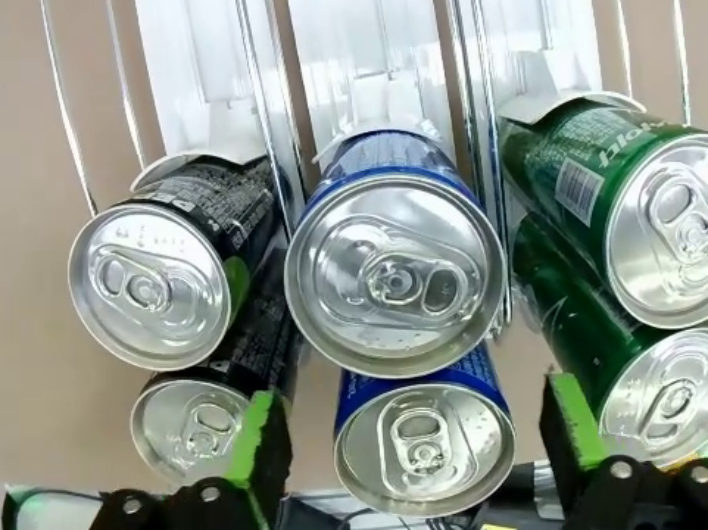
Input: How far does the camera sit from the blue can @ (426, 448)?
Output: 5.5 inches
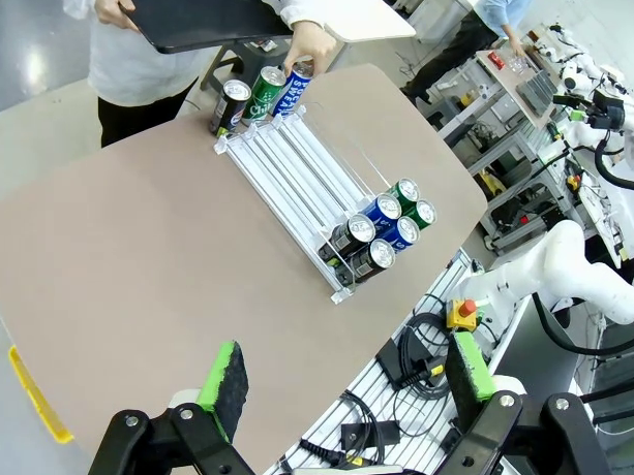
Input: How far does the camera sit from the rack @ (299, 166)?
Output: 30.2 inches
